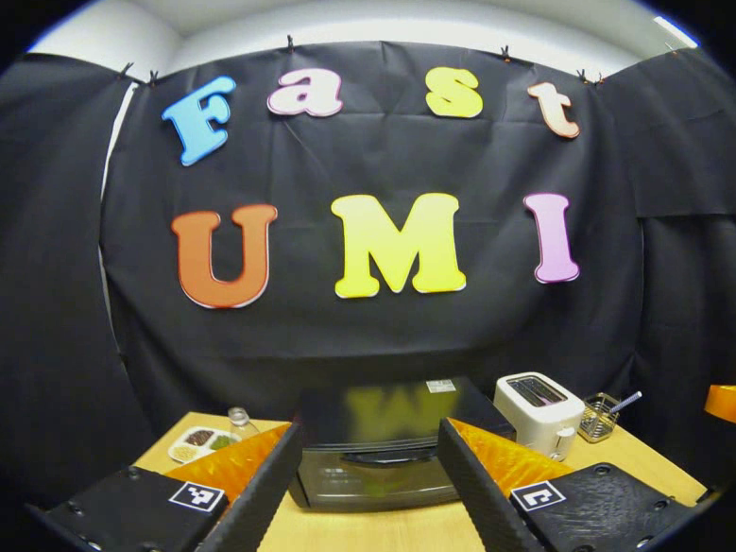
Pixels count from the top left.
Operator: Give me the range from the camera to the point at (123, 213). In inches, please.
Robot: 25.9 inches
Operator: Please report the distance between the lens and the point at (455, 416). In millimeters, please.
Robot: 369 millimeters
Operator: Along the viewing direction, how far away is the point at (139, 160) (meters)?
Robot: 0.667 meters
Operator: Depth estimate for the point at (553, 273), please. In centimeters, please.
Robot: 73.8 centimeters
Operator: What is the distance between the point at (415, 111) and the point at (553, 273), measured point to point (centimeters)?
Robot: 66.2 centimeters
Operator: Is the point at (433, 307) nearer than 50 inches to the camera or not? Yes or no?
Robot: Yes
